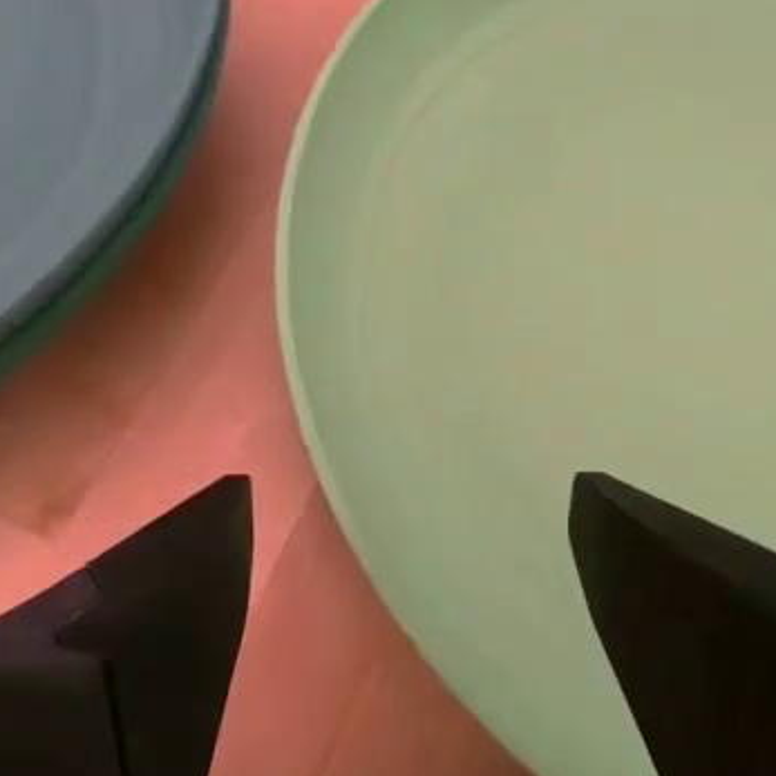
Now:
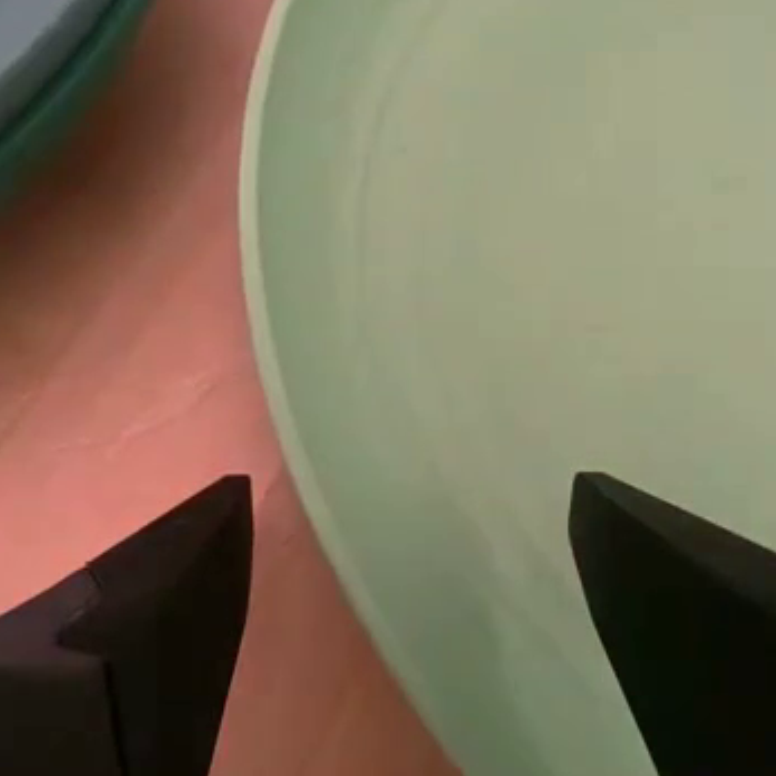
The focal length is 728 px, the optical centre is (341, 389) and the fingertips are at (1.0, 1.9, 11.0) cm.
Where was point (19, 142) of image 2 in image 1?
[115, 254]
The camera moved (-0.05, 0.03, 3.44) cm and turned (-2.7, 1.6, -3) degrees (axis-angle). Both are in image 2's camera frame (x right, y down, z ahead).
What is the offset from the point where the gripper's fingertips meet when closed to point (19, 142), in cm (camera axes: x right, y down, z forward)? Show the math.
Match in image 1: (115, 254)
Lens distortion: small
Without the rotation = (115, 254) rotated by (2.7, -1.6, 3) degrees = (98, 204)
Parallax in x = 98 − 19 = 79 px
Pixels from centre = 98 − 341 = -243 px
Depth = (focal length × move right − pixels from centre × move ahead) ÷ parallax = (728 × (-0.05) − (-243) × 3.44) ÷ 79 = (-36.4 − (-835.92)) ÷ 79 = 799.52 ÷ 79 = 10.1 cm
Right of the camera = (x − centre x) × depth ÷ focal length = (19 − 341) × 10.1 ÷ 728 = -4.5 cm
Down from the camera = (y − centre y) × depth ÷ focal length = (142 − 389) × 10.1 ÷ 728 = -3.4 cm
From the fingertips = (right, down, depth) − fingertips = (-4.5, -3.4, 10.1) − (1.0, 1.9, 11.0) = (-5.5, -5.3, -0.9) cm
Between the fingers? no
